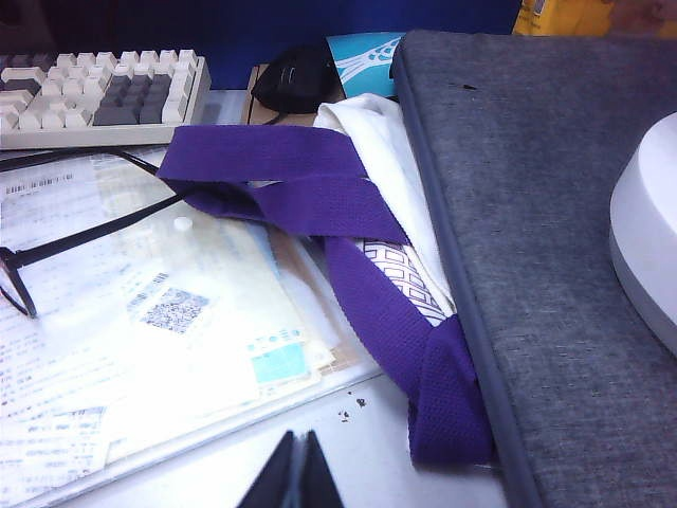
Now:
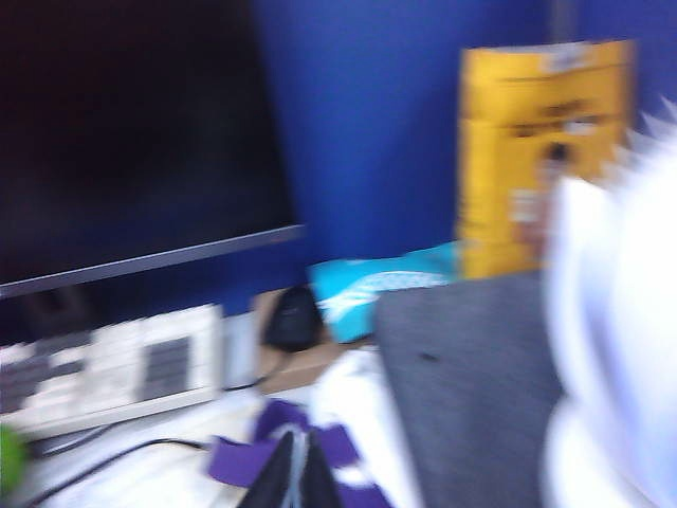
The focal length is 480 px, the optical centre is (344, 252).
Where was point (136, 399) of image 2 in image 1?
[93, 120]
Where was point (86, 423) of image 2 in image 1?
[29, 137]
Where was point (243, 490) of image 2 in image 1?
[208, 217]
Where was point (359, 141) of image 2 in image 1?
out of view
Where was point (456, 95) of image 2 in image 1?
out of view
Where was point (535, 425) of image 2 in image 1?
[601, 166]
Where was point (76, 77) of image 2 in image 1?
out of view
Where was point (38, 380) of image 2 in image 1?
out of view
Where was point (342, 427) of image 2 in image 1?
[344, 136]
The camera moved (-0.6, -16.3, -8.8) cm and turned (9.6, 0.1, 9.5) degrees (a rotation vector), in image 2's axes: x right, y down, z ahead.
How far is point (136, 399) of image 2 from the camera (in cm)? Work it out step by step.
In image 1: (93, 120)
Lens distortion: small
Without the rotation = (93, 120) rotated by (-9.6, -0.1, -9.5) degrees = (87, 245)
Shift in y = 245 - 399 = -154 px
Pixels from centre = 245 - 252 = -7 px
Depth = (focal length · move down - pixels from centre · move ahead) / shift = (480 · (-16.3) - (-7) · (-8.8)) / (-154) = (-7824 - 61.6) / (-154) = -7885.6 / (-154) = 51.2 cm
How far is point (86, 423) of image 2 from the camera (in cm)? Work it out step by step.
In image 1: (29, 137)
Lens distortion: small
Without the rotation = (29, 137) rotated by (-9.6, -0.1, -9.5) degrees = (25, 271)
Shift in y = 271 - 423 = -152 px
Pixels from centre = 271 - 252 = 19 px
Depth = (focal length · move down - pixels from centre · move ahead) / shift = (480 · (-16.3) - 19 · (-8.8)) / (-152) = (-7824 - (-167.2)) / (-152) = -7656.8 / (-152) = 50.4 cm
